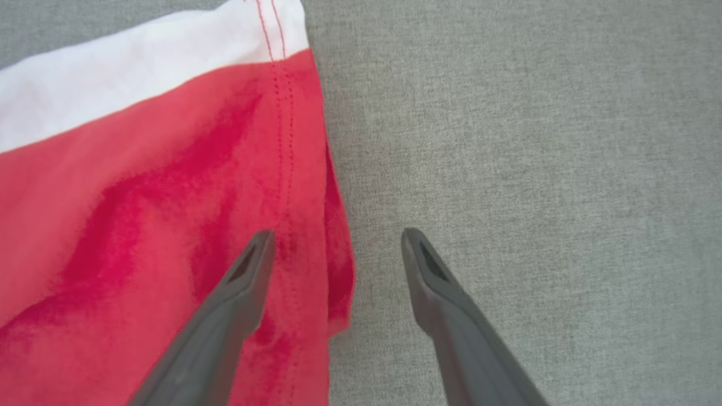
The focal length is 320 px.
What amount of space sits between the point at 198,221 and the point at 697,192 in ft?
0.70

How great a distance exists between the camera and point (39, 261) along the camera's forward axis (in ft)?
0.39

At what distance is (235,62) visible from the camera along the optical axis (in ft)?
0.46

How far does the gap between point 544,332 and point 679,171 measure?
3.62 inches

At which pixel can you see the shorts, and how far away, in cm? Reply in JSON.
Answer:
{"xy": [94, 232], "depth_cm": 12.7}

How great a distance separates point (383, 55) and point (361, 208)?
0.07 meters

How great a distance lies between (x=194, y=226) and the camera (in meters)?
0.13

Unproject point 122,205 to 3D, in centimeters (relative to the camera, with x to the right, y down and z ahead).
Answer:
(-10.1, 0.1, 13.0)

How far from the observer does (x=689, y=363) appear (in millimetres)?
132

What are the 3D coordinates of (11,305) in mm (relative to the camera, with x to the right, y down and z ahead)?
(-143, 41, 116)

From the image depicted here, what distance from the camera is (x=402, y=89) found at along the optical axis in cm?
14.2

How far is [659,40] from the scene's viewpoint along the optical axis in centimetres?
14.7

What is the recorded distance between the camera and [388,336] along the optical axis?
132mm

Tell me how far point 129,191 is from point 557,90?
187 mm

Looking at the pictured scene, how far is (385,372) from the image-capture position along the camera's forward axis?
0.13 metres
